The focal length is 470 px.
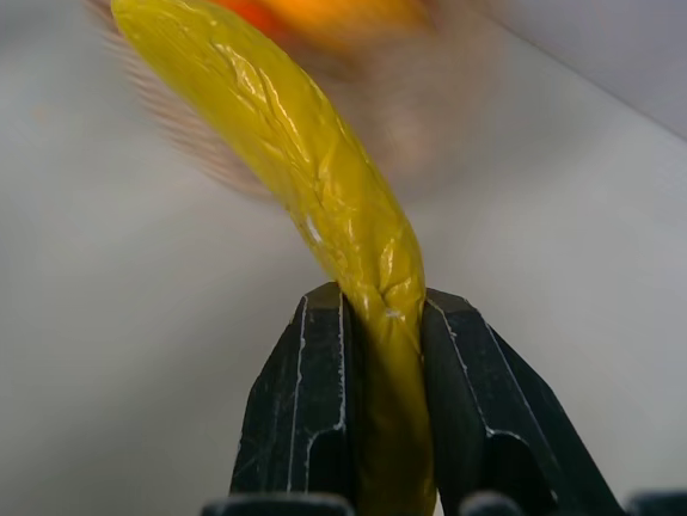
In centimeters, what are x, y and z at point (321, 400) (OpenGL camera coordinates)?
(-0.3, -1.8, -6.1)

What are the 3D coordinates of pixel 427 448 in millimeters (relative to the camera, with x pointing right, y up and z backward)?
(14, -32, -79)

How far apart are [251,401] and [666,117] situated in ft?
1.044

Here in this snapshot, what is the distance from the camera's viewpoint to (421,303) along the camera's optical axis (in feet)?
0.280

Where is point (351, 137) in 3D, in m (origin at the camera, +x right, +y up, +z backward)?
(0.002, 0.024, -0.093)

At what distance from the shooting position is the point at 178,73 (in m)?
0.102

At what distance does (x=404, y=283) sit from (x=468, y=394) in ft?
0.085

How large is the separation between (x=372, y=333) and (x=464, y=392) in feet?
0.072

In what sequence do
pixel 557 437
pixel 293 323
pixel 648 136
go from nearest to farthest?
pixel 557 437 → pixel 293 323 → pixel 648 136

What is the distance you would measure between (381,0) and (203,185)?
0.430 feet

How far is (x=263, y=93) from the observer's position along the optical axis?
0.306 feet

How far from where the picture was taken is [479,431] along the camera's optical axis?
61 mm

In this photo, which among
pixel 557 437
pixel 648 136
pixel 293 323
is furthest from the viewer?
pixel 648 136

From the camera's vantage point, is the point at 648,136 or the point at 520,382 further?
the point at 648,136

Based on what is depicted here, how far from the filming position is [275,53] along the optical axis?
0.095m

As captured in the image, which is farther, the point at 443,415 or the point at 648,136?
the point at 648,136

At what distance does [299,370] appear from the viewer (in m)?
0.066

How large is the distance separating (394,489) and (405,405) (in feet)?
0.044

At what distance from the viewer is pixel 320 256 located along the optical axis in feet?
0.307

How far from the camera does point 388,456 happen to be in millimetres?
79

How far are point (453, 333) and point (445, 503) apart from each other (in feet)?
0.081

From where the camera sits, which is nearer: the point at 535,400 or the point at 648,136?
the point at 535,400

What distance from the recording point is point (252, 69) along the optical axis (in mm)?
93
